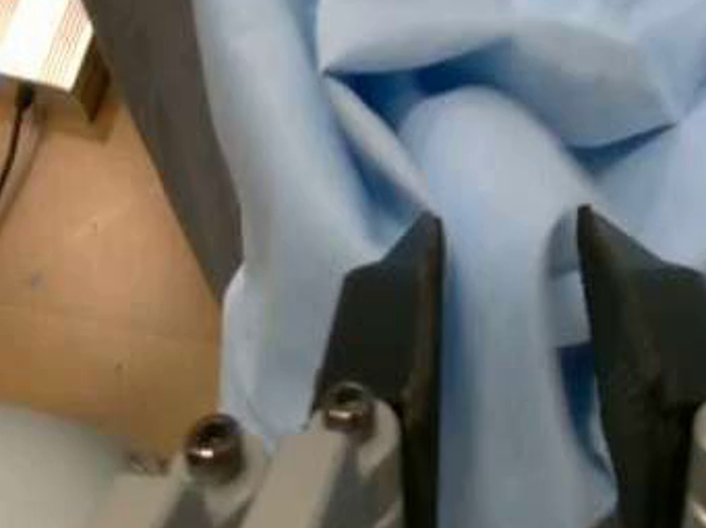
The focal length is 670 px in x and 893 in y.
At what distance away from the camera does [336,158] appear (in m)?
0.165

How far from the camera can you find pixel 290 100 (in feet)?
0.551

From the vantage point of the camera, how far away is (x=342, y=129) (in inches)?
6.62

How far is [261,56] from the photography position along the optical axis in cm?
17.1

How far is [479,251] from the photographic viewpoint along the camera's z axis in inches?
5.47

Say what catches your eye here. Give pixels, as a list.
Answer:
- blue shirt (669, 3)
- silver box (34, 9)

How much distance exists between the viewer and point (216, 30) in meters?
0.178
